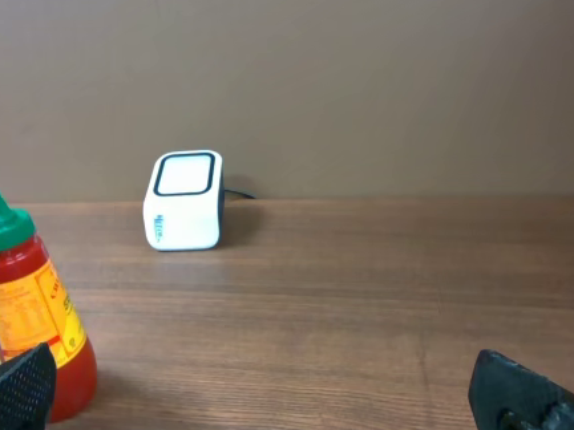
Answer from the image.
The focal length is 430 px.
- Judging by depth only, is the sauce bottle located at (21, 300) nearer to the viewer than the scanner located at (184, 201)?
- Yes.
- What depth does the camera see point (157, 413) at? No need to be exact.
- It's about 0.30 metres away.
- What is the distance between the camera and point (502, 97)? No need to be exact.
- Roughly 0.55 metres.
